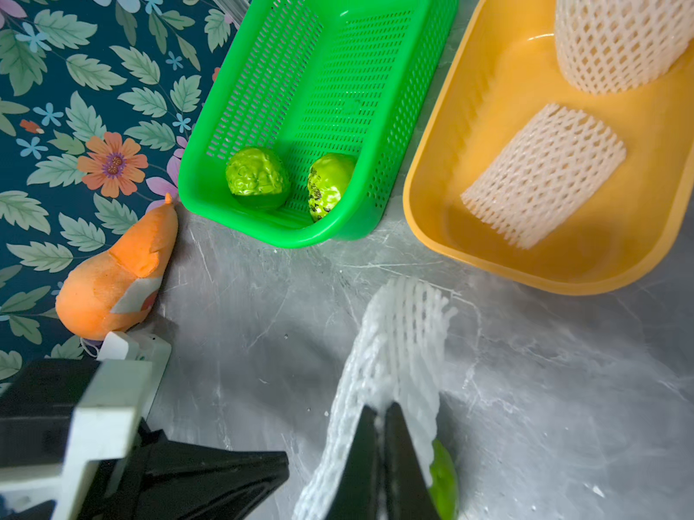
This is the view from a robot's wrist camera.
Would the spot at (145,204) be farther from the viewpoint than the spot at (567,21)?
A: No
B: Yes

B

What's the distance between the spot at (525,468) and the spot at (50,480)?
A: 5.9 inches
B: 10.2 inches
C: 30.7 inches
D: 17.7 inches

B

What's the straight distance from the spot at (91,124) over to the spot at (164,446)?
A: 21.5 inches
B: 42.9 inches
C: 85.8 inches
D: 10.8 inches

A

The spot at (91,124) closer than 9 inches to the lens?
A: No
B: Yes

A

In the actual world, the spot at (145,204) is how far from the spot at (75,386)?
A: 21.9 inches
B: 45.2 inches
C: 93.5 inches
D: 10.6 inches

A

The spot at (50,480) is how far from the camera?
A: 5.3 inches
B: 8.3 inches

A

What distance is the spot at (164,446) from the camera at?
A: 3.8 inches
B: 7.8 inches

B

